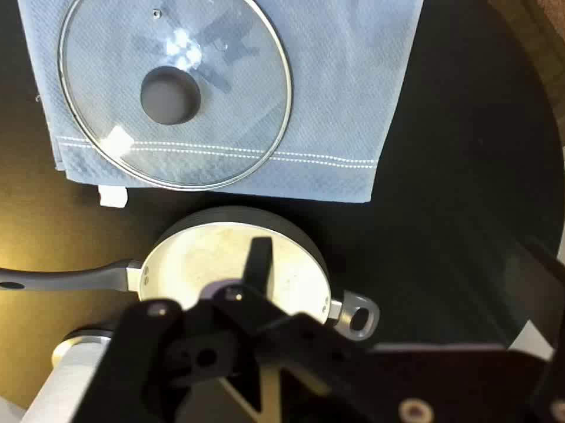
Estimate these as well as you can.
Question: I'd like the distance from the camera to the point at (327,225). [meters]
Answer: about 0.615 meters

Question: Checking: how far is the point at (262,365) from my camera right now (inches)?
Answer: about 3.8 inches

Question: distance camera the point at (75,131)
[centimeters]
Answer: about 55.2 centimeters

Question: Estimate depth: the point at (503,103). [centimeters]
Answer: about 50.7 centimeters

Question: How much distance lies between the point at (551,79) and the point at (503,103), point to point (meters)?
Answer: about 1.076 meters

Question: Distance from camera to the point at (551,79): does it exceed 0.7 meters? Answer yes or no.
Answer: yes

